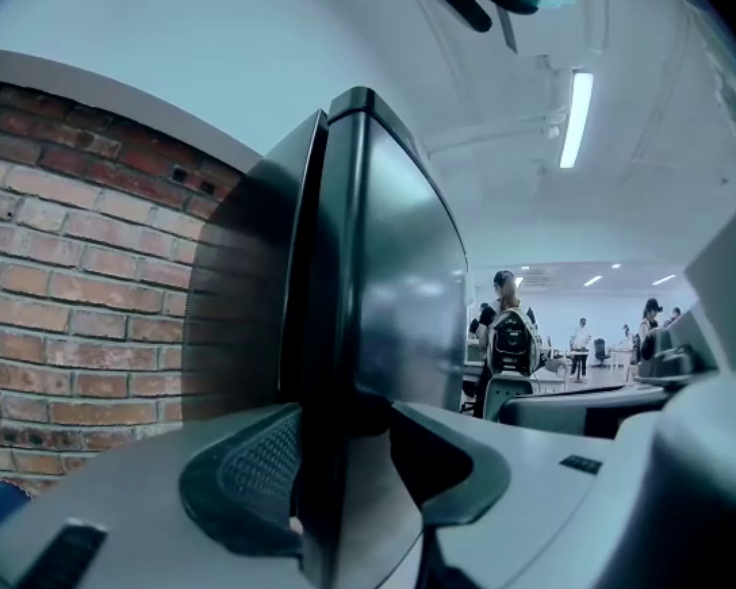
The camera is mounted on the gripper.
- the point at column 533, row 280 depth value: 160.1 inches.
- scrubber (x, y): Not found.
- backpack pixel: column 512, row 339
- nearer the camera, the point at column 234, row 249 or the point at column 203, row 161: The point at column 234, row 249.
